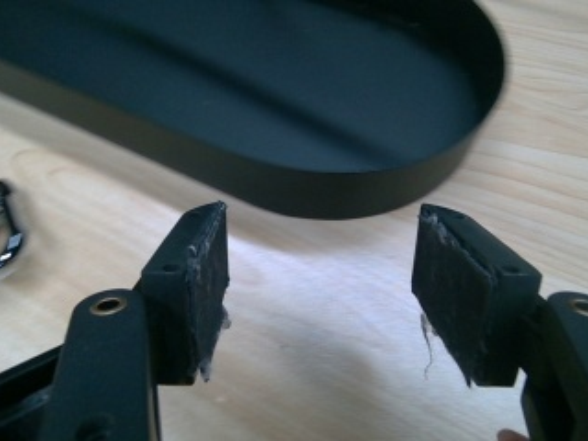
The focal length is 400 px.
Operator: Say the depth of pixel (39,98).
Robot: 0.176 metres
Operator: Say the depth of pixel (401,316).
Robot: 0.137 metres
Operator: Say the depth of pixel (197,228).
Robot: 0.085 metres
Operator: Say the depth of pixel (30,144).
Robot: 0.176 metres
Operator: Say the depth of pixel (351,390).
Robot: 0.124 metres
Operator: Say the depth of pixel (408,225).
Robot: 0.157 metres
